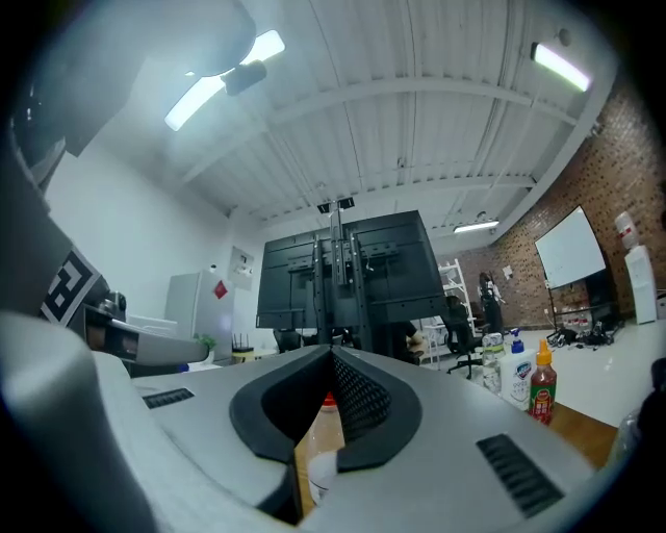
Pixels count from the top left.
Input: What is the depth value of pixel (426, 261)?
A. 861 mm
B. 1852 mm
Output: A. 861 mm
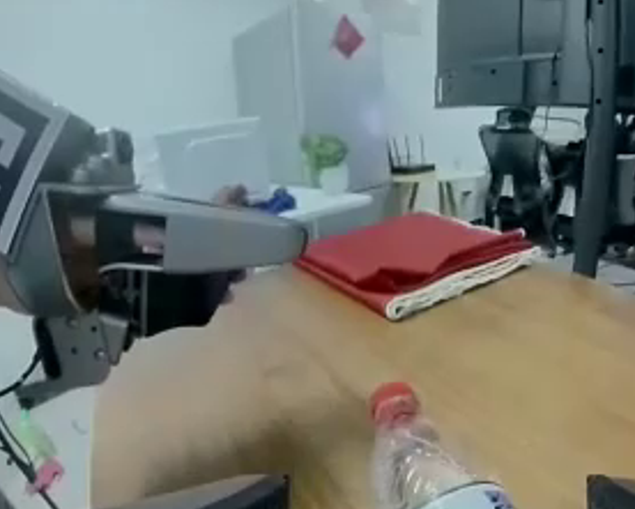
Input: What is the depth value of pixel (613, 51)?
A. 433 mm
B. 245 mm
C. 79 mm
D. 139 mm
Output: A. 433 mm
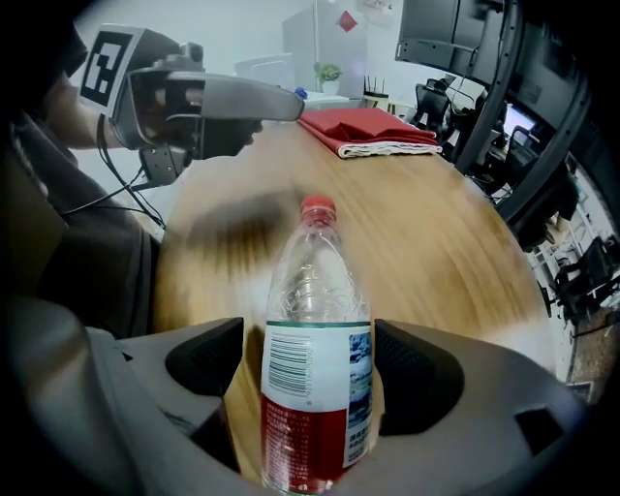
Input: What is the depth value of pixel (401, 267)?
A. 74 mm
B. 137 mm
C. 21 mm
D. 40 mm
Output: B. 137 mm
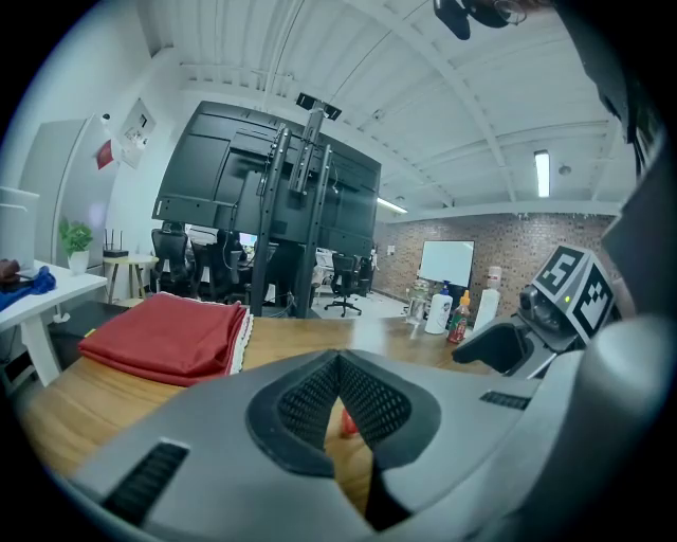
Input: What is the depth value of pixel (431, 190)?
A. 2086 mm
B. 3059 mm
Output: B. 3059 mm
